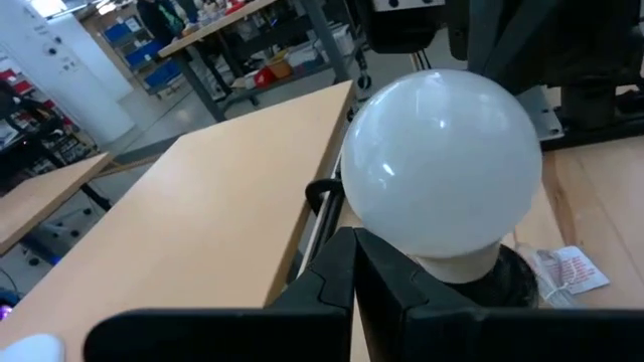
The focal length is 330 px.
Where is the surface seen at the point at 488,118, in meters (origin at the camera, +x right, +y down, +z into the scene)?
(0.052, -0.021, 0.103)

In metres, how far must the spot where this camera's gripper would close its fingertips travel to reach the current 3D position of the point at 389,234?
0.013

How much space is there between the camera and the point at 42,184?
4.750ft

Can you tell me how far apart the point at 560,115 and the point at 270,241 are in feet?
1.542

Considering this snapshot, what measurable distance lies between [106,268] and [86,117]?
4.635m

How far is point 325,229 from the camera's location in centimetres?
50.5

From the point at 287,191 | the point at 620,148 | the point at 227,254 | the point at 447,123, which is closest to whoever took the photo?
the point at 447,123

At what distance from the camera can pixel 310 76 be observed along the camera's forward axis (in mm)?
2562

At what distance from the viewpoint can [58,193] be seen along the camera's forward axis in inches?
47.84

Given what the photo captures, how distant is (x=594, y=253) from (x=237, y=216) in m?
0.554

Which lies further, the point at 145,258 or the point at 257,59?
the point at 257,59

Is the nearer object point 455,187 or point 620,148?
point 455,187

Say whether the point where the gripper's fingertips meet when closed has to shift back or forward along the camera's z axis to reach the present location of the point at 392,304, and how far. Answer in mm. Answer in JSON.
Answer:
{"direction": "back", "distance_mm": 45}

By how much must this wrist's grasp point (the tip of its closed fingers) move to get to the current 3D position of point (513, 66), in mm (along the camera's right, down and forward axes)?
(59, -62, 9)

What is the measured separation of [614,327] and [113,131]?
5530 mm

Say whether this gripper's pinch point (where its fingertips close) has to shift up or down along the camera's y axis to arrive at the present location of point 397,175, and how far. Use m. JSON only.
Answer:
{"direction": "up", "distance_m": 0.022}

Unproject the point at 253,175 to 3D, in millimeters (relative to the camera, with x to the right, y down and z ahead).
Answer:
(-167, -20, 759)

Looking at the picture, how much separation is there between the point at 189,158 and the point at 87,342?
107.9 cm

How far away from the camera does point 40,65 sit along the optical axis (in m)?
3.914

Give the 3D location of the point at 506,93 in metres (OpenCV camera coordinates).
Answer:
(0.063, -0.032, 0.112)

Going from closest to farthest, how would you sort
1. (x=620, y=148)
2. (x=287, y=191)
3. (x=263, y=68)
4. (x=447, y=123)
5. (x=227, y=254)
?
(x=447, y=123), (x=620, y=148), (x=227, y=254), (x=287, y=191), (x=263, y=68)

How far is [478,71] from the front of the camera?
0.414ft

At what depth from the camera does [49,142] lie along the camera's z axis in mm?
2061

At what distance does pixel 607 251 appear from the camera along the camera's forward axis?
1.057ft

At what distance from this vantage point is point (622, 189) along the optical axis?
36.4 centimetres

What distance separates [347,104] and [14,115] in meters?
2.057

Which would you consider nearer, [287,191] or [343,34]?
[287,191]
